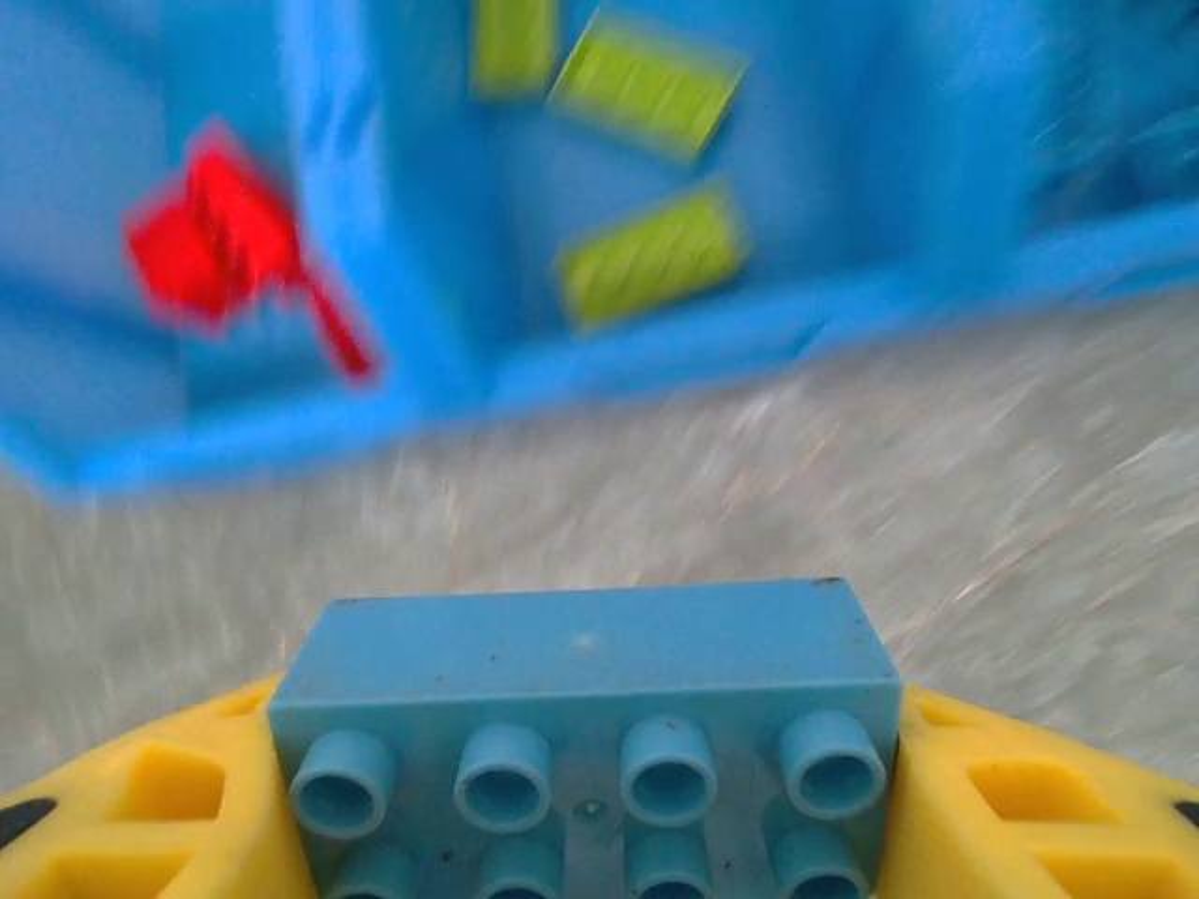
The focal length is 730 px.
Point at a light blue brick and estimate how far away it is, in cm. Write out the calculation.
Location: (643, 738)
Endpoints: (278, 749), (896, 736)
Size in pixels = √((896 - 278)² + (749 - 736)²) = 618 px
Physical size ≈ 6.2 cm
Distance = focal length · physical size / size in pixels = 730 · 6.2 / 618 = 7.3 cm
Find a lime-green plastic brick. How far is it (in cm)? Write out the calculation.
Location: (688, 244)
Endpoints: (567, 300), (739, 221)
Size in pixels = √((739 - 567)² + (300 - 221)²) = 189 px
Physical size ≈ 6.8 cm
Distance = focal length · physical size / size in pixels = 730 · 6.8 / 189 = 26.3 cm
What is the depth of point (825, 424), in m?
0.263
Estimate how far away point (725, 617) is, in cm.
7.7
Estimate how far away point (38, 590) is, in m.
0.315
